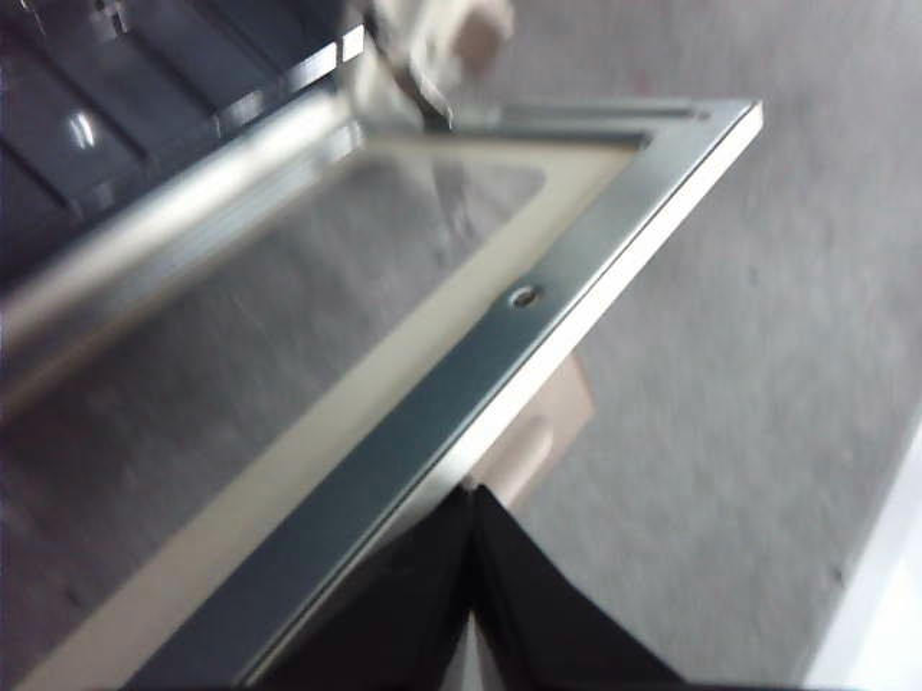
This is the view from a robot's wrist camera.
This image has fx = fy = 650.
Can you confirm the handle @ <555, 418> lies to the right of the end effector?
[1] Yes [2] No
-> [1] Yes
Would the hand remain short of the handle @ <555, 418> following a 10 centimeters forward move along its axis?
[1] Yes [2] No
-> [2] No
